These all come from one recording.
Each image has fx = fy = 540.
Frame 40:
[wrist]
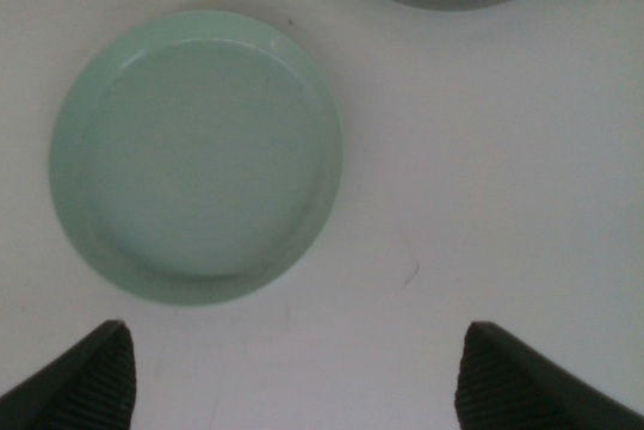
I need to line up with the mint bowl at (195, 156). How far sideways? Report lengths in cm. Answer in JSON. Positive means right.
{"right_cm": -5.3}
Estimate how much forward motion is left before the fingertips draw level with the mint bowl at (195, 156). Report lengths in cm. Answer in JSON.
{"estimate_cm": 24.3}
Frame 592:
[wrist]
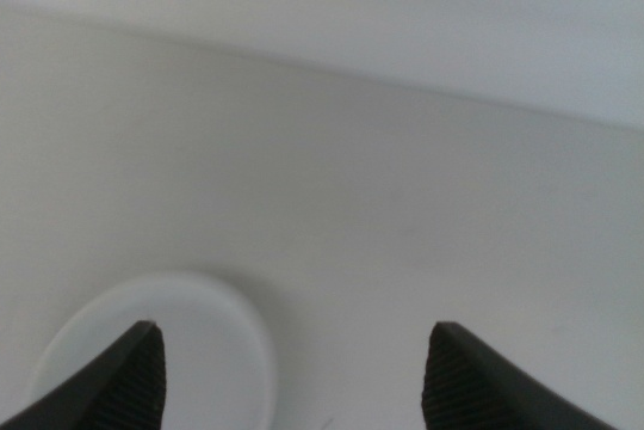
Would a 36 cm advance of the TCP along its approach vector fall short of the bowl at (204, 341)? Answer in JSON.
{"estimate": false}
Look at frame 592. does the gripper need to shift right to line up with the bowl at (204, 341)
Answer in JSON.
{"estimate": false}
